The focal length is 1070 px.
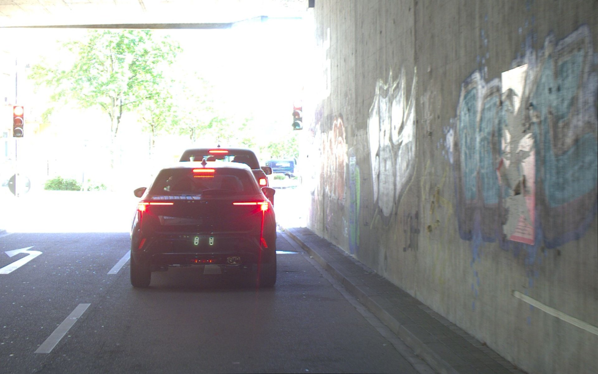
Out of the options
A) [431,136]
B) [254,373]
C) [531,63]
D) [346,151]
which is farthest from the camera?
[346,151]

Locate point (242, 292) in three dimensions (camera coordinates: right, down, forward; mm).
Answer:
(-646, 1289, 12731)

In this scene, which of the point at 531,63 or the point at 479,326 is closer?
the point at 531,63

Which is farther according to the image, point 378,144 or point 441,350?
point 378,144

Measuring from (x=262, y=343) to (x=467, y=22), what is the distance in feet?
10.7

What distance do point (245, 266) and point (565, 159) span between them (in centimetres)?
718

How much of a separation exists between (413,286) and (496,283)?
3.61 m

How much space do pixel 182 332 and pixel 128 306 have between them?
187 centimetres

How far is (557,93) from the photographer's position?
22.0 ft

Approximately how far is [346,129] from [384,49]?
14.3 ft

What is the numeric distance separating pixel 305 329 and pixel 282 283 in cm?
288

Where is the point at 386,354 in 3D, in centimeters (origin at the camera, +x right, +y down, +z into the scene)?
(73, 138, 870)

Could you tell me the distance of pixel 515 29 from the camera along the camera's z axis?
7.62m

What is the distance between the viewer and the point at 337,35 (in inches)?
759

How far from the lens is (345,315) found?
1090 centimetres

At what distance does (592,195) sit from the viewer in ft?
19.7

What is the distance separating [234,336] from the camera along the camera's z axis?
962cm

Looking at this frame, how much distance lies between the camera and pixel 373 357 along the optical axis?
8.57 metres

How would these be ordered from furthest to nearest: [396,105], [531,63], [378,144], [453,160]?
[378,144] → [396,105] → [453,160] → [531,63]

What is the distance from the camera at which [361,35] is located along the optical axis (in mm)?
15930

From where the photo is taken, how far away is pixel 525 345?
291 inches

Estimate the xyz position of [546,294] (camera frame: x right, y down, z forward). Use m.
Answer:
(1.62, 0.72, 6.95)
